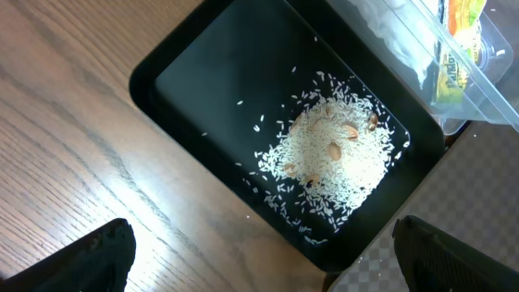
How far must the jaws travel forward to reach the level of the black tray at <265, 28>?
approximately 9.9 inches
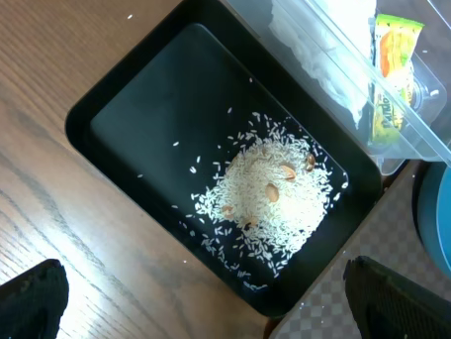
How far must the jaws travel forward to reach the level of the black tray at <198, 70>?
approximately 10.6 inches
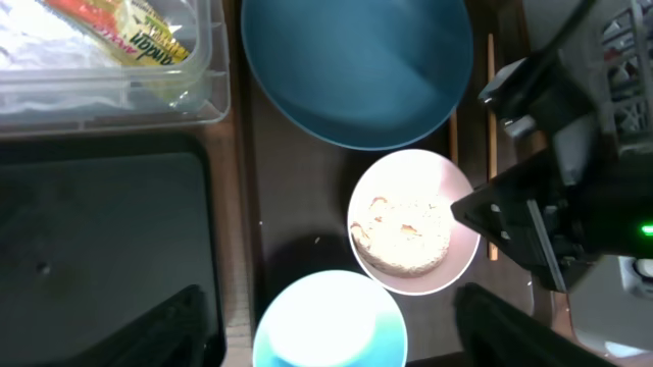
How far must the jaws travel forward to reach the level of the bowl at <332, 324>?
approximately 5.4 inches
